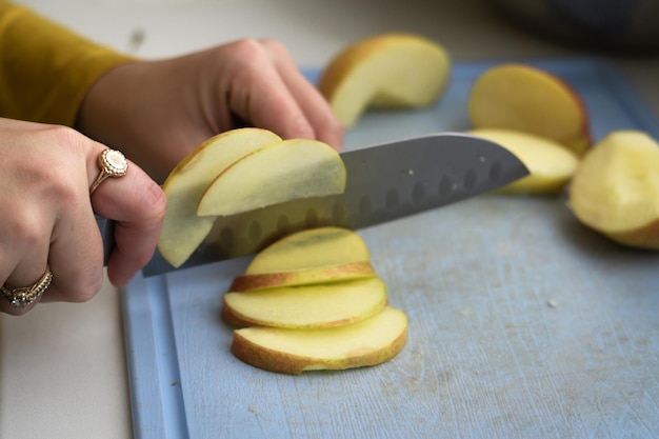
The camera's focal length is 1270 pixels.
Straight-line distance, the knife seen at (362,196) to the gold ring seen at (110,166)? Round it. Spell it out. fourteen centimetres
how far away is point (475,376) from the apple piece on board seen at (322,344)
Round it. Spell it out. six centimetres
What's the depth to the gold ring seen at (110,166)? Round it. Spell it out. forty-six centimetres
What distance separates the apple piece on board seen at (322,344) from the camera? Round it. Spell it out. fifty-one centimetres
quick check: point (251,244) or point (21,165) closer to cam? point (21,165)
